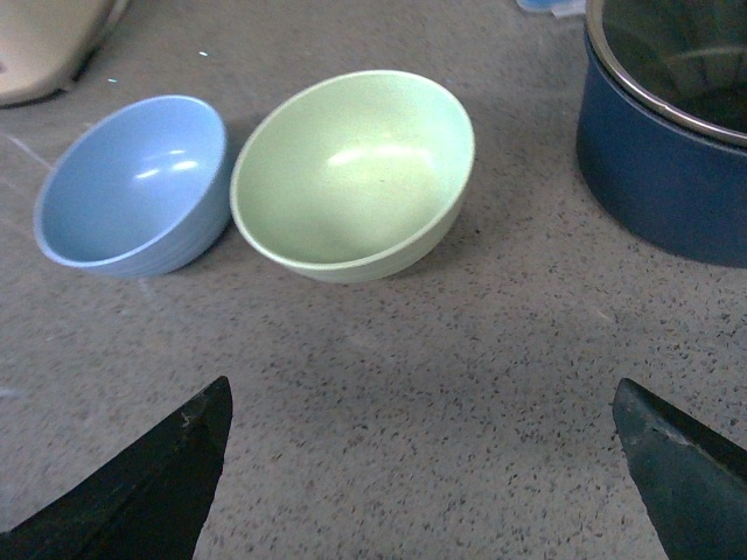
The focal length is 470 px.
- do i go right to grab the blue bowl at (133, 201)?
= no
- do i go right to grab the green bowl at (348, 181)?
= no
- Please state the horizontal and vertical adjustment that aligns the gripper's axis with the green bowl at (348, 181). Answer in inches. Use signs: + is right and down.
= (-1.0, 0.9)
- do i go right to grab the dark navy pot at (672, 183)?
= yes
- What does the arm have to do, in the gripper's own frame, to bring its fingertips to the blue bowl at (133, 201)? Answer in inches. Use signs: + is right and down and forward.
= (-7.2, 1.8, 9.6)
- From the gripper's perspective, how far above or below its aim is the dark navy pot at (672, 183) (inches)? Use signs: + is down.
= -0.4
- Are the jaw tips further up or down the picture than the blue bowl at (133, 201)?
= down
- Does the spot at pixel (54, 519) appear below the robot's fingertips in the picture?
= yes
